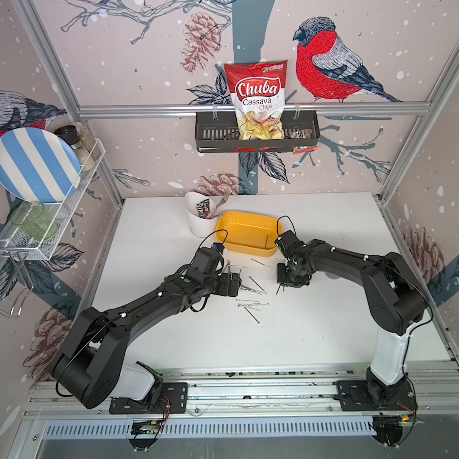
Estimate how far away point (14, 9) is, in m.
0.710
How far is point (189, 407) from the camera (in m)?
0.745
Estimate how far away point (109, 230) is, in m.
1.191
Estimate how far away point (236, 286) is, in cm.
79.5
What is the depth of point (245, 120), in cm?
88.9
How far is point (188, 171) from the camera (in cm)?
120.0
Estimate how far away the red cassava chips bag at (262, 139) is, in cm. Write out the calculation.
Real size ≈ 14.6 cm
Edge pixels: (239, 139), (284, 139)
Size in the image = 284 - 239 = 45 px
Focal length ≈ 280 px
Distance = focal length · real size / size in the image = 280 · 14.6 / 45 = 90.8 cm
